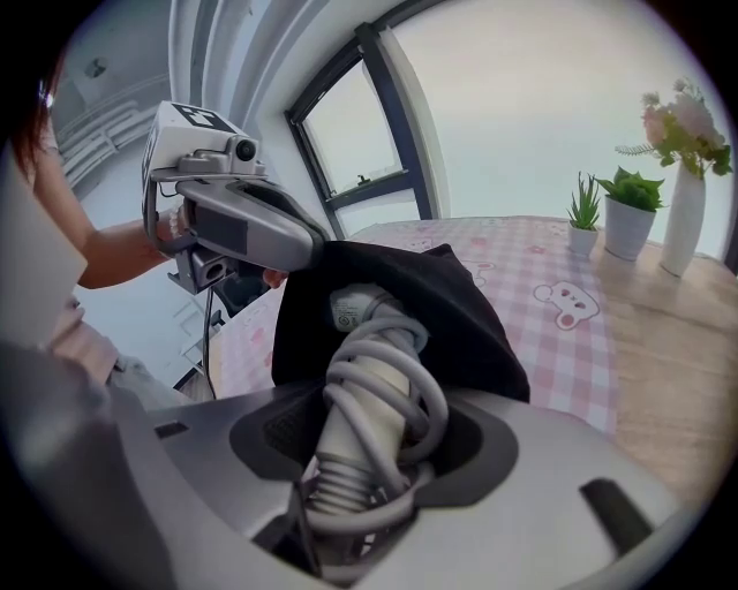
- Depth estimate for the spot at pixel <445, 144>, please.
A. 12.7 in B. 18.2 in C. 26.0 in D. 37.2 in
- C
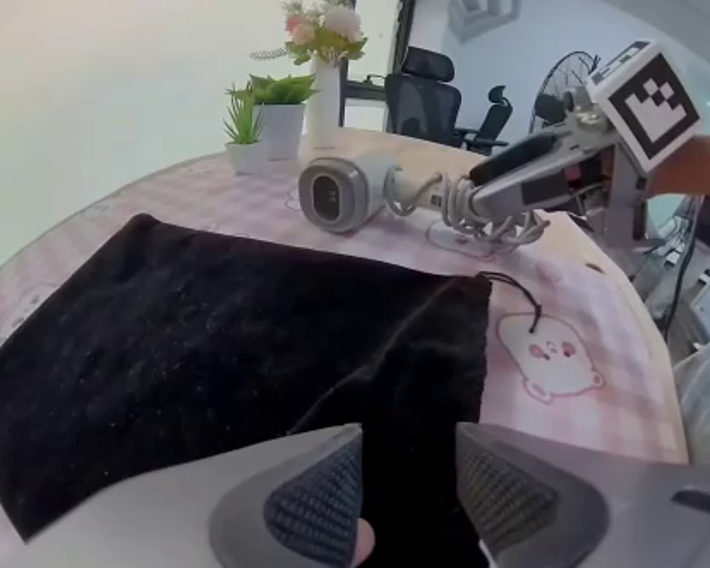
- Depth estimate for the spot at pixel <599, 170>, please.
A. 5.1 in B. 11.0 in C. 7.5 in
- A
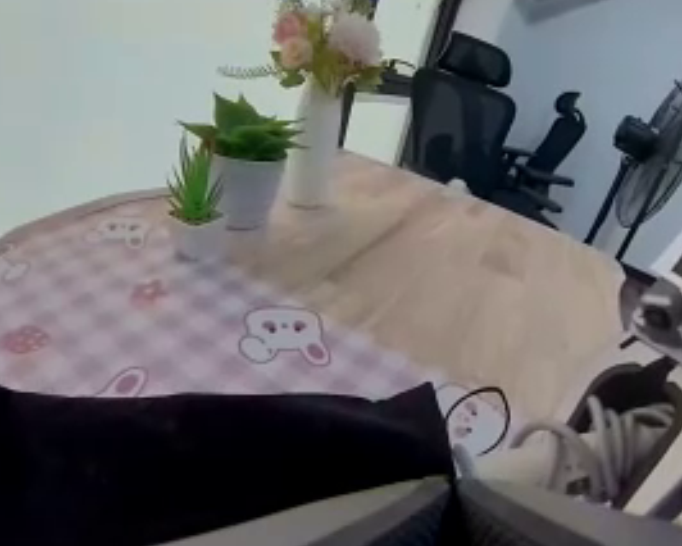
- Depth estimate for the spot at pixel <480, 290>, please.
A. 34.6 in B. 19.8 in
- B
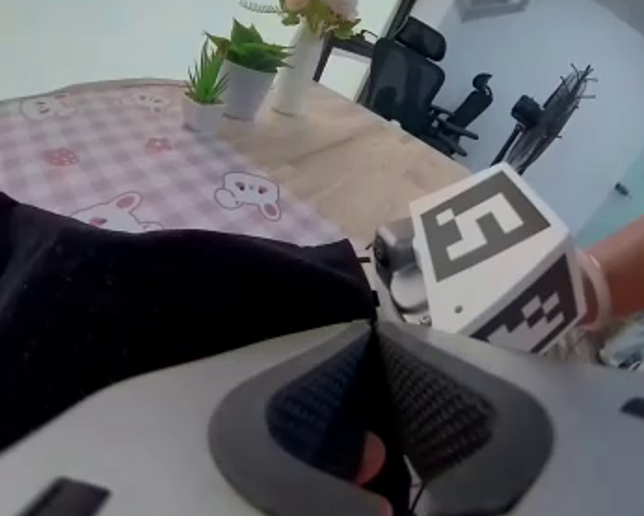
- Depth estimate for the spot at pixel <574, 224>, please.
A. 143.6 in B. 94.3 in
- B
